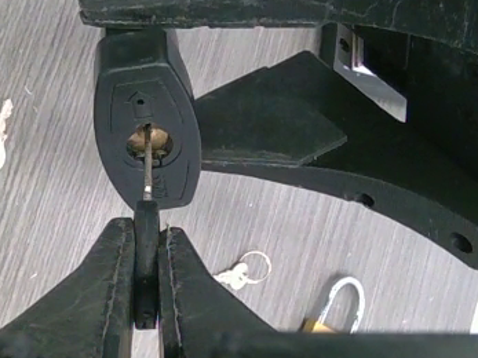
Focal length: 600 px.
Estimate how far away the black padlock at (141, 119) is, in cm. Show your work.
Actual size ≈ 2.8 cm
Endpoints: (94, 121), (194, 117)
Size in pixels = √((194 - 94)² + (121 - 117)²) = 100 px
Distance from the camera = focal length × actual size / size in pixels = 600 × 2.8 / 100 = 16.8 cm
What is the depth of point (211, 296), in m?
0.10
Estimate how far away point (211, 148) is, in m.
0.20
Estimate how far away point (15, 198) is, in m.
0.32
